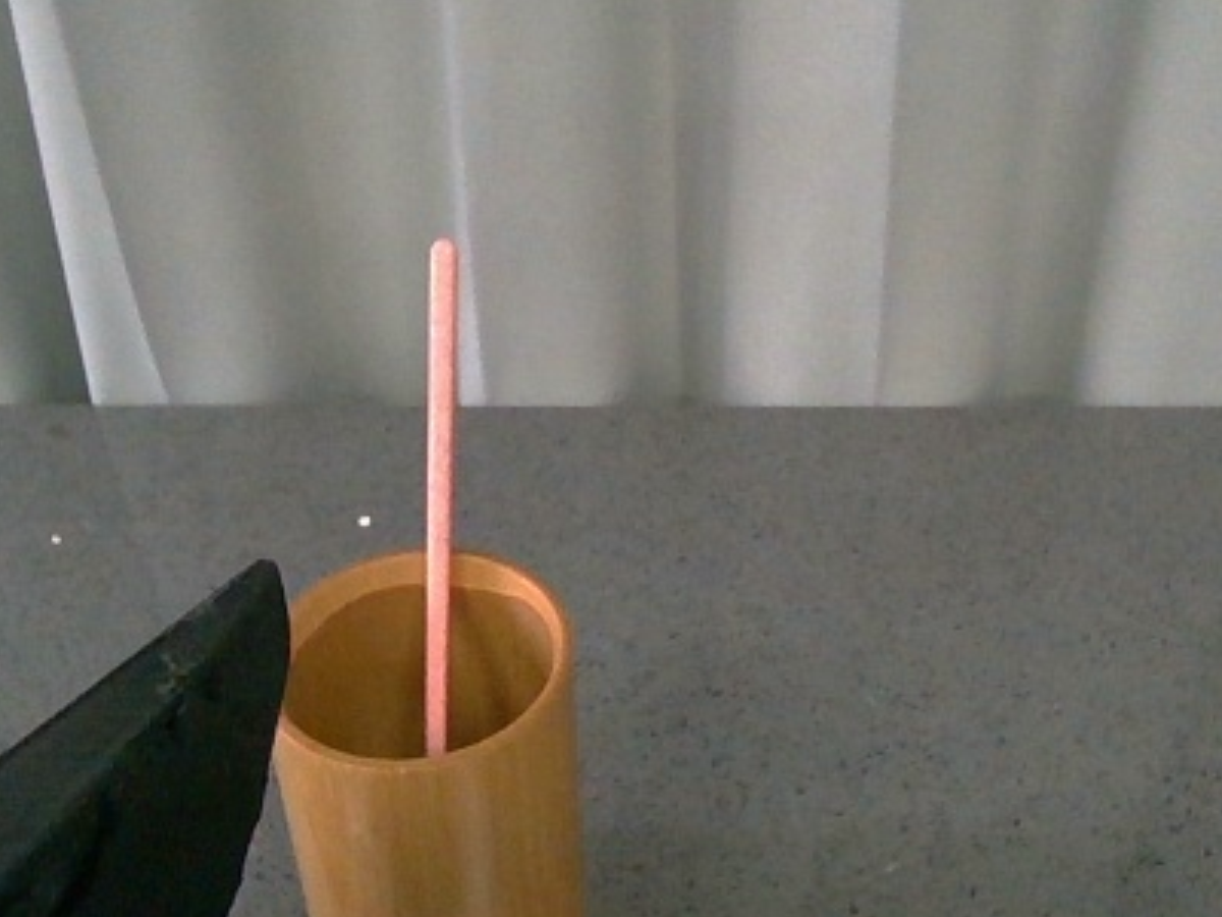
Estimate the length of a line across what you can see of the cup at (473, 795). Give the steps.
Physical size ≈ 7.7 cm
Edges: (286, 803), (579, 791)
Size in pixels = √((579 − 286)² + (803 − 791)²) = 293 px
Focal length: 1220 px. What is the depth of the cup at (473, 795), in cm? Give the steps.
Depth = focal length × physical size / size in pixels = 1220 × 7.7 / 293 = 32.1 cm
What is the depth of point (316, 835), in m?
0.311
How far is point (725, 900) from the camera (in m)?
0.401
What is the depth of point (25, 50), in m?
0.542
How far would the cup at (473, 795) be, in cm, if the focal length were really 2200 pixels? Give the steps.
Depth = focal length × physical size / size in pixels = 2200 × 7.7 / 293 = 57.8 cm
